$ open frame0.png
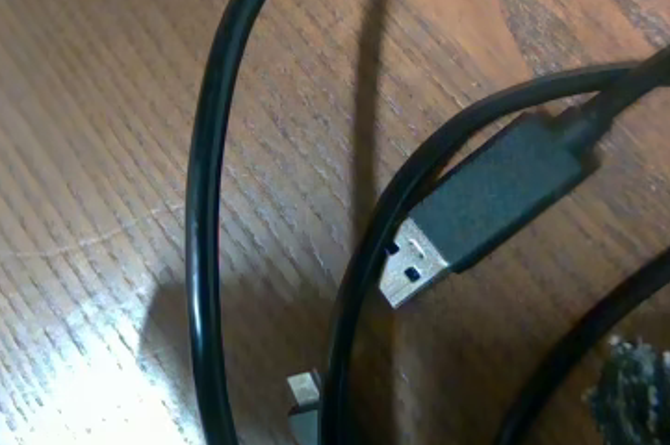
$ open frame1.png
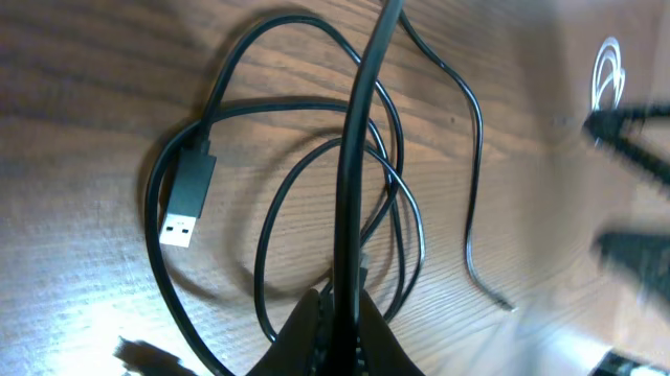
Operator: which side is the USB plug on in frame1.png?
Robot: left
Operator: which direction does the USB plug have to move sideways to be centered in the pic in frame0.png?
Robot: left
